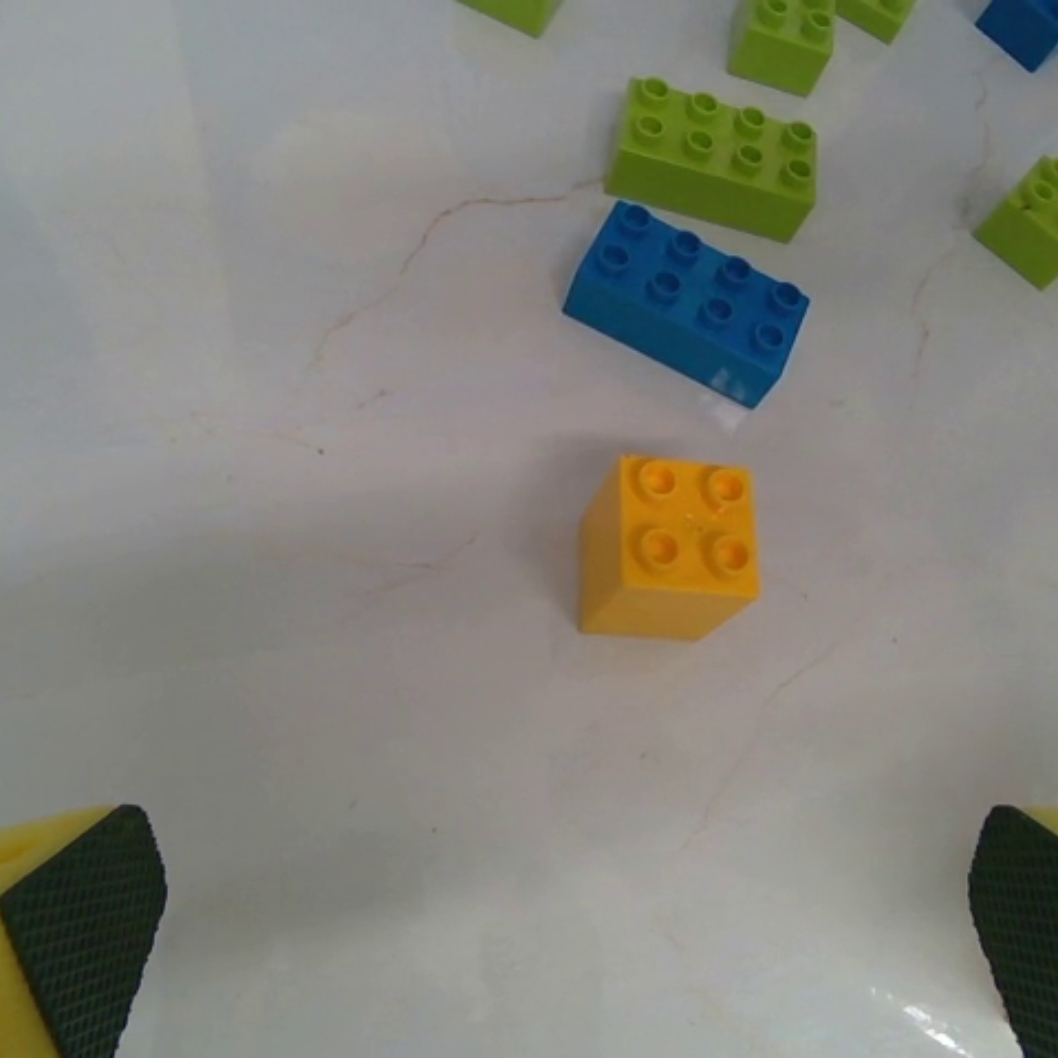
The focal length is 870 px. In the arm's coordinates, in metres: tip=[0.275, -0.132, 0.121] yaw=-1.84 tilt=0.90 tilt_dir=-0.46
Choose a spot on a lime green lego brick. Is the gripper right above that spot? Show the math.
Lime green lego brick: at (695, 155)
Where the gripper would land: (454, 886)
Offset right in the picture ~ 0.061 m
Offset up in the picture ~ 0.204 m
Picture right, in the arm's axes = (cos(yaw), sin(yaw)) = (cos(-1.84), sin(-1.84)) = (-0.266, -0.964)
Picture up, in the arm's axes = (-sin(yaw), cos(yaw)) = (0.964, -0.266)
Move = offset right * picture right + offset up * picture up = 0.061 * (-0.266, -0.964) + 0.204 * (0.964, -0.266) = (0.180, -0.113) m
Target = tip + move = (0.275, -0.132) + (0.180, -0.113) = (0.455, -0.245) m
Distance to move = sqrt(0.180**2 + (-0.113)**2) = 0.213 m
Lined up (within 0.02 m)? 0.213 >= 0.02, so no
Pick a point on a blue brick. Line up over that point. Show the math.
Blue brick: at (686, 303)
Where the gripper would land: (454, 886)
Offset right in the picture ~ 0.055 m
Offset up in the picture ~ 0.149 m
Picture right, in the arm's axes = (cos(yaw), sin(yaw)) = (cos(-1.84), sin(-1.84)) = (-0.266, -0.964)
Picture up, in the arm's axes = (-sin(yaw), cos(yaw)) = (0.964, -0.266)
Move = offset right * picture right + offset up * picture up = 0.055 * (-0.266, -0.964) + 0.149 * (0.964, -0.266) = (0.129, -0.093) m
Target = tip + move = (0.275, -0.132) + (0.129, -0.093) = (0.404, -0.225) m
Distance to move = sqrt(0.129**2 + (-0.093)**2) = 0.159 m
Already lined up (within 0.02 m)? 0.159 >= 0.02, so no
